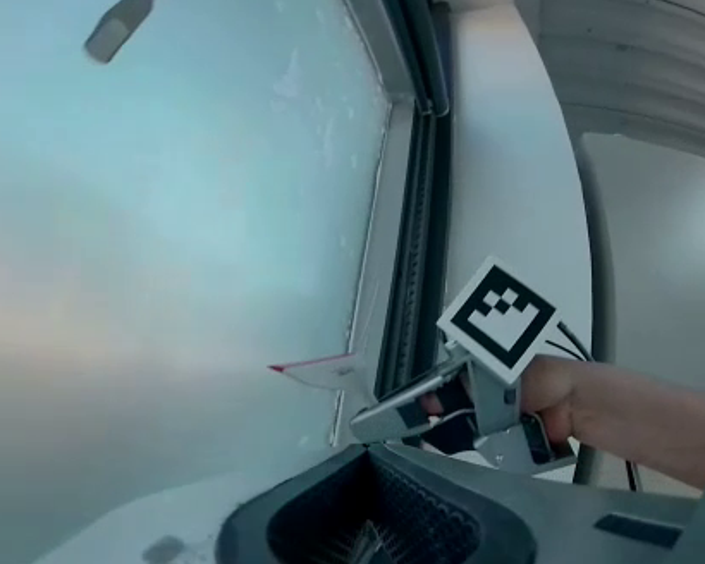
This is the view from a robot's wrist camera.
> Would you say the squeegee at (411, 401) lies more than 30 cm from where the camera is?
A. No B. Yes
A.
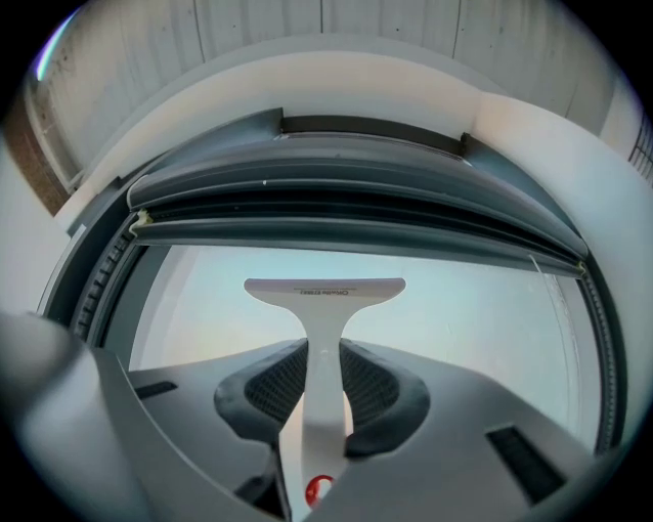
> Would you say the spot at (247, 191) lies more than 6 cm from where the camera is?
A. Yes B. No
A.
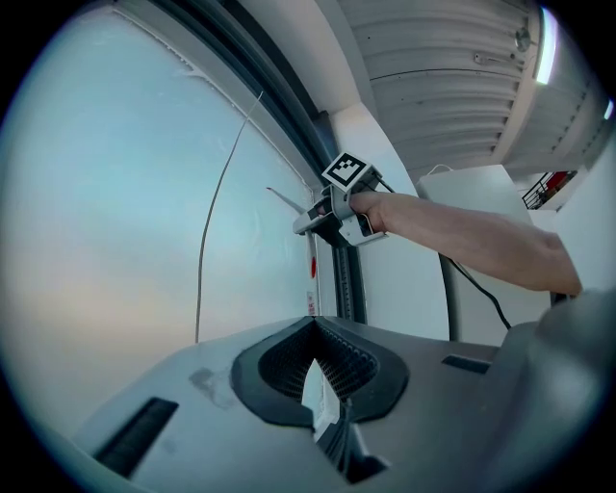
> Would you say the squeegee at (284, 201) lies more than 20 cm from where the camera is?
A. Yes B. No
A.
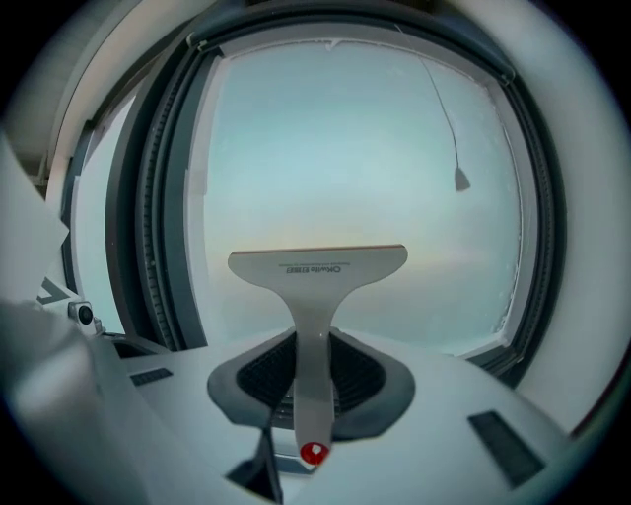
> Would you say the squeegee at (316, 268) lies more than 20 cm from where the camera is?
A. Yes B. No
B.
